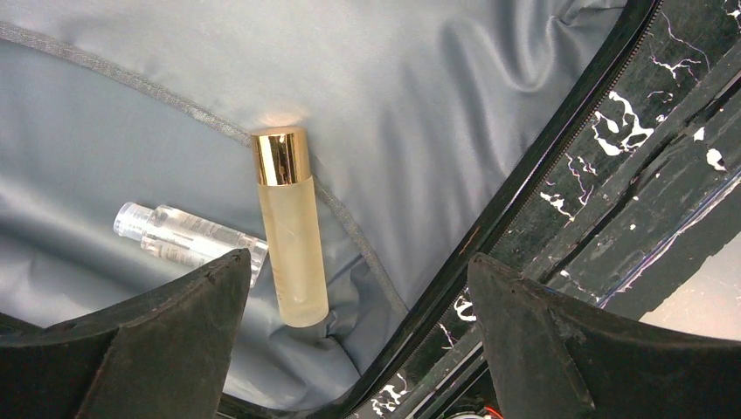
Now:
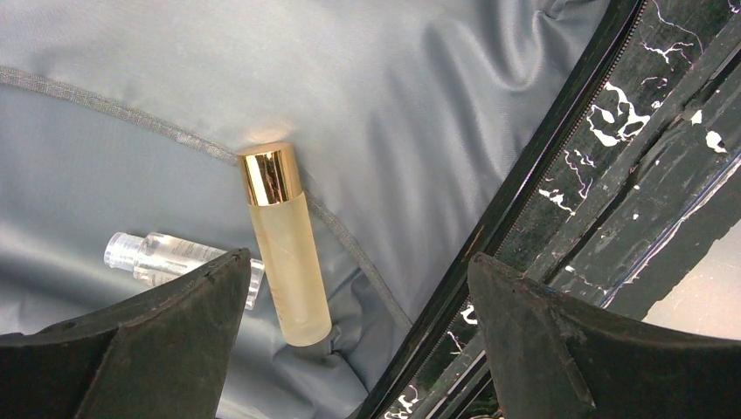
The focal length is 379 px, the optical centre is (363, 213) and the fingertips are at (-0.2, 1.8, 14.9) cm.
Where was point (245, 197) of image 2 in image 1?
[255, 176]
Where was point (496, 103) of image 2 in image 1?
[506, 102]
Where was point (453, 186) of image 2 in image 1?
[458, 181]
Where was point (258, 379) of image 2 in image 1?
[254, 356]
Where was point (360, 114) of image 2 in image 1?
[373, 105]
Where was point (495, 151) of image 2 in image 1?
[501, 148]
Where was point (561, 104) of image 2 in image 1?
[567, 107]
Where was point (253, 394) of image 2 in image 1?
[250, 369]
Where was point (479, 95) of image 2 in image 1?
[489, 93]
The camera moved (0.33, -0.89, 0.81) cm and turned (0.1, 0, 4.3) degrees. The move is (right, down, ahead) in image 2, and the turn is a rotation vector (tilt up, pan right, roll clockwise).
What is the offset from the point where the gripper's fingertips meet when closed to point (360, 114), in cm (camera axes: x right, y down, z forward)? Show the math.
Same point in image 1: (373, 105)
Lens distortion: small
With the camera's turn undone = (373, 105) rotated by (-0.1, 0, -4.3) degrees = (365, 105)
Disparity in y = 105 - 114 = -9 px, too small to triangulate
Depth ≈ 28.1 cm
Right of the camera = (x - centre x) · depth / focal length = (360 - 363) · 28.1 / 379 = -0.2 cm
Down from the camera = (y - centre y) · depth / focal length = (114 - 213) · 28.1 / 379 = -7.3 cm
From the fingertips = (right, down, depth) - fingertips = (-0.2, -7.3, 28.1) - (-0.2, 1.8, 14.9) = (0.0, -9.1, 13.2) cm
Would closing now pinch that exact spot? no
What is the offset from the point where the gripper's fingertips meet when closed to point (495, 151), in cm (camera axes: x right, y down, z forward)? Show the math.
Same point in image 1: (501, 148)
Lens distortion: small
With the camera's turn undone = (501, 148) rotated by (-0.1, 0, -4.3) degrees = (496, 139)
Disparity in y = 139 - 151 = -12 px
Pixels from centre = 139 - 213 = -74 px
Depth = (focal length · move down - pixels from centre · move ahead) / disparity = (379 · (-0.89) - (-74) · 0.81) / (-12) = (-337.31 - (-59.94)) / (-12) = -277.37 / (-12) = 23.1 cm
Right of the camera = (x - centre x) · depth / focal length = (495 - 363) · 23.1 / 379 = 8.0 cm
Down from the camera = (y - centre y) · depth / focal length = (151 - 213) · 23.1 / 379 = -3.8 cm
From the fingertips = (right, down, depth) - fingertips = (8.0, -3.8, 23.1) - (-0.2, 1.8, 14.9) = (8.2, -5.6, 8.2) cm
Would closing now pinch that exact spot? no
